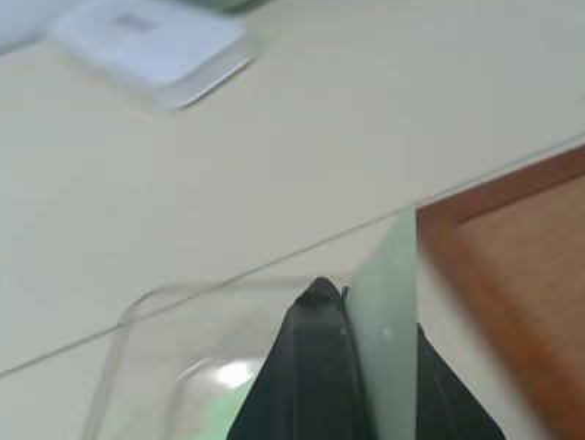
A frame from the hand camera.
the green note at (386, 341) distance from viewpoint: 0.07 metres
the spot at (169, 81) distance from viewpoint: 0.40 metres
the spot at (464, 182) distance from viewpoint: 0.30 metres
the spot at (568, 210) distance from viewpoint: 0.27 metres
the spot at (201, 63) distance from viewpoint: 0.40 metres
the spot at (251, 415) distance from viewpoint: 0.07 metres
